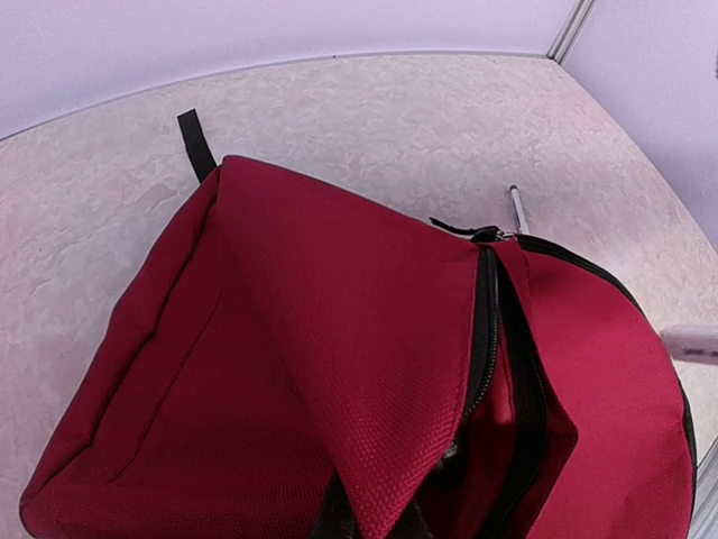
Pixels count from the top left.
### Camera-to-spot at pixel (660, 371) range? Reply in plain English.
About 20.6 centimetres from the camera.

### Would the spot at pixel (406, 146) be farther from the viewpoint than the spot at pixel (604, 349)?
Yes

### the spot at pixel (352, 495) or the spot at pixel (652, 453) nearer to camera
Reply in plain English.
That would be the spot at pixel (352, 495).

### So how far away from us is the spot at pixel (114, 273) in this picture? Reply in plain English.
Estimated at 30.7 centimetres.

### Camera-to-spot at pixel (616, 482) range? Reply in plain English.
About 17.4 centimetres from the camera.

### Any idea how far the spot at pixel (114, 273) is from the spot at pixel (616, 482)? Reply in plain English.
Just about 40.9 centimetres.

